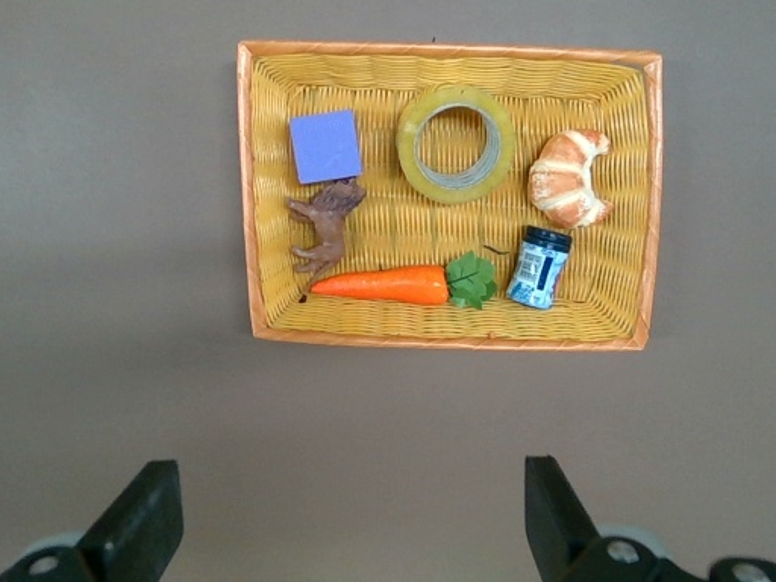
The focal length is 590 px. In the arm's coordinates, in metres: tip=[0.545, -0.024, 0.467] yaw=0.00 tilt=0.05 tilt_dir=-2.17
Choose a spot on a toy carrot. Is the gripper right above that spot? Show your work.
Toy carrot: at (466, 282)
Where the gripper would land: (390, 242)
Error right in the image ≈ 0.077 m
Error up in the image ≈ -0.038 m
Image right, in the arm's axes = (cos(yaw), sin(yaw)) = (cos(0.00), sin(0.00)) = (1.000, 0.000)
Image up, in the arm's axes = (-sin(yaw), cos(yaw)) = (0.000, 1.000)
Move = error right × image right + error up × image up = 0.077 × (1.000, 0.000) + (-0.038) × (0.000, 1.000) = (0.077, -0.038) m
Goal = tip + move = (0.545, -0.024) + (0.077, -0.038) = (0.622, -0.062) m
Distance to move = √(0.077² + (-0.038)²) = 0.086 m
Lined up (within 0.02 m)? 0.086 ≥ 0.02, so no
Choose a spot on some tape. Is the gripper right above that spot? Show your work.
Tape: at (461, 187)
Where the gripper would land: (390, 242)
Error right in the image ≈ 0.072 m
Error up in the image ≈ 0.059 m
Image right, in the arm's axes = (cos(yaw), sin(yaw)) = (cos(0.00), sin(0.00)) = (1.000, 0.000)
Image up, in the arm's axes = (-sin(yaw), cos(yaw)) = (0.000, 1.000)
Move = error right × image right + error up × image up = 0.072 × (1.000, 0.000) + 0.059 × (0.000, 1.000) = (0.072, 0.059) m
Goal = tip + move = (0.545, -0.024) + (0.072, 0.059) = (0.617, 0.035) m
Distance to move = √(0.072² + 0.059²) = 0.093 m
Lined up (within 0.02 m)? 0.093 ≥ 0.02, so no
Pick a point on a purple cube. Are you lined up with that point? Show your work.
Purple cube: at (323, 138)
Where the gripper would land: (390, 242)
Error right in the image ≈ -0.059 m
Error up in the image ≈ 0.106 m
Image right, in the arm's axes = (cos(yaw), sin(yaw)) = (cos(0.00), sin(0.00)) = (1.000, 0.000)
Image up, in the arm's axes = (-sin(yaw), cos(yaw)) = (0.000, 1.000)
Move = error right × image right + error up × image up = -0.059 × (1.000, 0.000) + 0.106 × (0.000, 1.000) = (-0.059, 0.106) m
Goal = tip + move = (0.545, -0.024) + (-0.059, 0.106) = (0.486, 0.082) m
Distance to move = √((-0.059)² + 0.106²) = 0.121 m
Lined up (within 0.02 m)? 0.121 ≥ 0.02, so no
